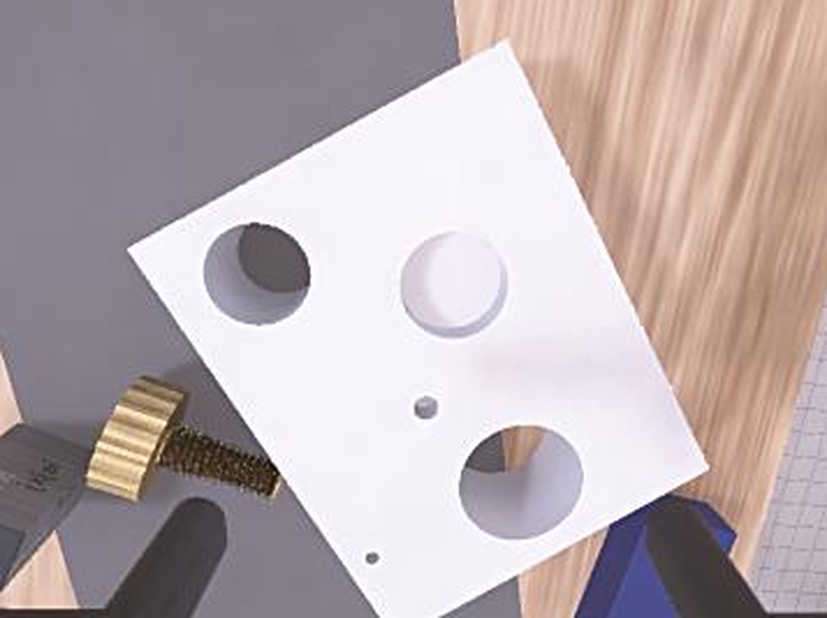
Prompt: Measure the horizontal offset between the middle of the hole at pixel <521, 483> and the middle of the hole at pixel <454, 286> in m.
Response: 0.09

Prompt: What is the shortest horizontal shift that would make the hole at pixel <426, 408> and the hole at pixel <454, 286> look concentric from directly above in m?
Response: 0.05

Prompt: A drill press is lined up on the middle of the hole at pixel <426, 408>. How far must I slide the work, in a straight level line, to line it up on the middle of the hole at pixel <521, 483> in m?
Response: 0.05

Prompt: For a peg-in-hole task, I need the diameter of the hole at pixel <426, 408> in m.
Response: 0.01

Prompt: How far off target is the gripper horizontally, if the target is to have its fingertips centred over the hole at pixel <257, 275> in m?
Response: 0.06

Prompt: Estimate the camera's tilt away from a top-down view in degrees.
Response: 14

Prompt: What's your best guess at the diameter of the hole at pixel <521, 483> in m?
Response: 0.05

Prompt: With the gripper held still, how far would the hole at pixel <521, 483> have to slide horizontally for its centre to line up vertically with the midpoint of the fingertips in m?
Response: 0.07

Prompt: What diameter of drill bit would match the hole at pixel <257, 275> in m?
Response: 0.04

